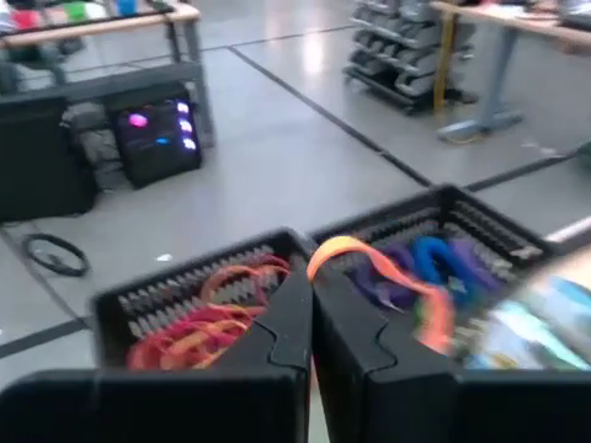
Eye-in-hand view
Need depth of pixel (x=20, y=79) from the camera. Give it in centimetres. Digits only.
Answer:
218.7
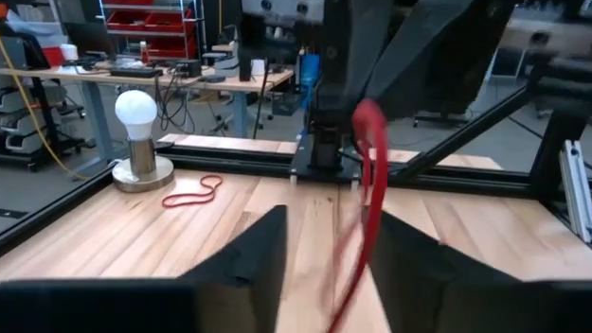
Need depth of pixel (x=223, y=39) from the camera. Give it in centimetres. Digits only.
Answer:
381.0
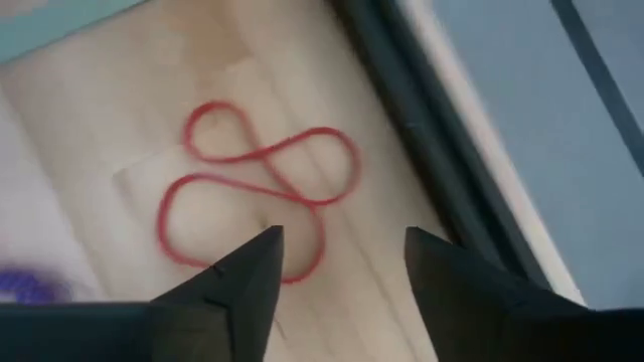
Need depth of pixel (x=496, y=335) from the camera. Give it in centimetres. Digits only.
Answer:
6.2
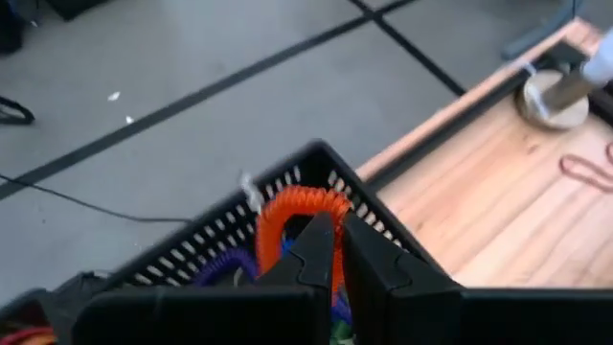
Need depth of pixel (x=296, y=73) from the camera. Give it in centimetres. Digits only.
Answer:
167.0
